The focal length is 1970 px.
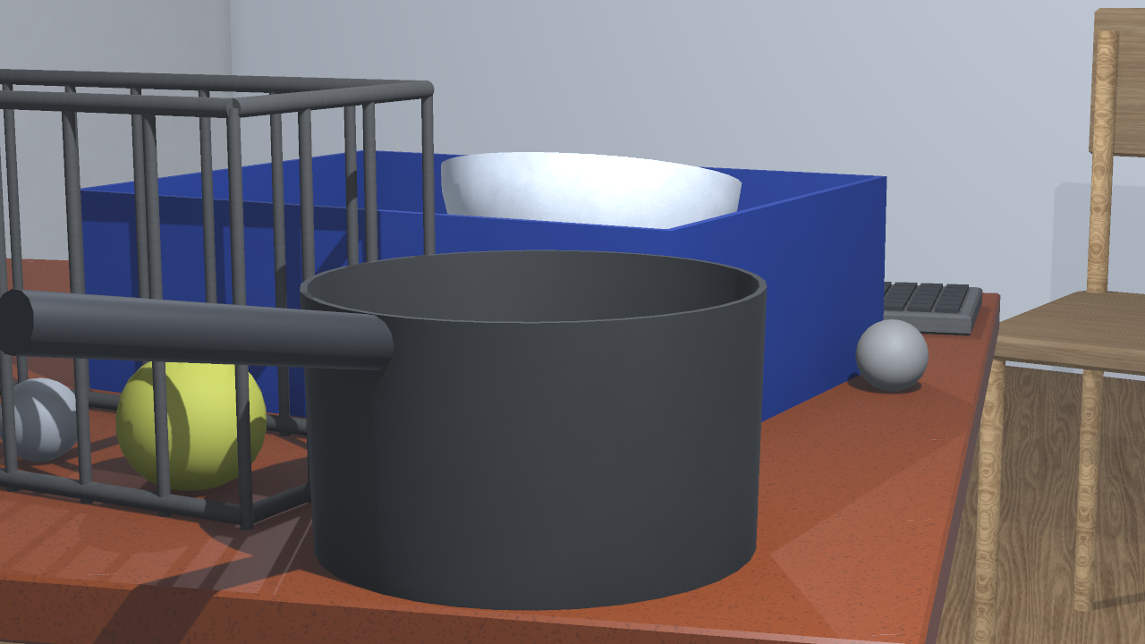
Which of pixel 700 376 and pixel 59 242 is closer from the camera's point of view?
pixel 700 376

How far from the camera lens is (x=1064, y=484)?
11.477ft

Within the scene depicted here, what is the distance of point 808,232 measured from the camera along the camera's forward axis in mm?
1127

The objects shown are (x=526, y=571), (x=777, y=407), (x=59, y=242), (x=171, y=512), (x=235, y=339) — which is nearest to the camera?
(x=235, y=339)

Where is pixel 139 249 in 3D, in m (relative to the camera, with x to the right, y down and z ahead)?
(-0.240, -0.040, 1.090)

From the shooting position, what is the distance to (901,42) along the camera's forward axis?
15.014ft

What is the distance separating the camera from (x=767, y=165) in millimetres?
4818

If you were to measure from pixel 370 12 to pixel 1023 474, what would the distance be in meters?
2.575

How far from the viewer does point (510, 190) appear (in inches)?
43.94

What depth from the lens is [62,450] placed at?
99.9 centimetres

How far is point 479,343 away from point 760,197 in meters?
0.550

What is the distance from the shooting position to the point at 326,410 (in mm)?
802

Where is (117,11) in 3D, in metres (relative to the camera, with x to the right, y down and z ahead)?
(-1.238, -0.846, 5.348)

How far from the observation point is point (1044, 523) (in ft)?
10.661

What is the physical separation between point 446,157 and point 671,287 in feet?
1.622

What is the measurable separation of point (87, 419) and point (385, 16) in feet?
15.008

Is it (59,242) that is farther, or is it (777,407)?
(59,242)
